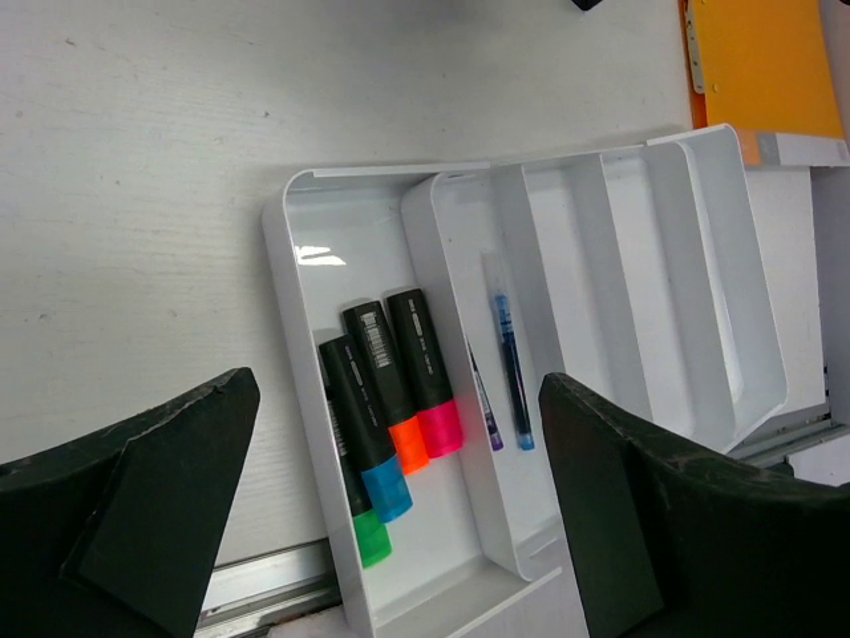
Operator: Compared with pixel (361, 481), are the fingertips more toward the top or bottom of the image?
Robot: Top.
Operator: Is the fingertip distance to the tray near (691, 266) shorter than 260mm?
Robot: No.
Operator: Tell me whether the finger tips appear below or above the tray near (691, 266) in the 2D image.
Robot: Below.
